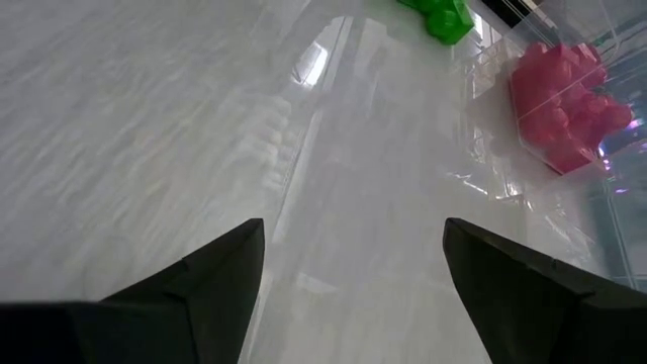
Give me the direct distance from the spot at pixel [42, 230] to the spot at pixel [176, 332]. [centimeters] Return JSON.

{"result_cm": 12.0}

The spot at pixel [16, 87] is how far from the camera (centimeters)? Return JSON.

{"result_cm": 14.8}

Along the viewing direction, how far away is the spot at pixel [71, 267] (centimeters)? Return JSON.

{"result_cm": 13.3}

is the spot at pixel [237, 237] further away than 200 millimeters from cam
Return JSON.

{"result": false}

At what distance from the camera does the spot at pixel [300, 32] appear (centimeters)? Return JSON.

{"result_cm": 26.1}

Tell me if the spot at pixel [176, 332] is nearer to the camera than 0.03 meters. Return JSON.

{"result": false}

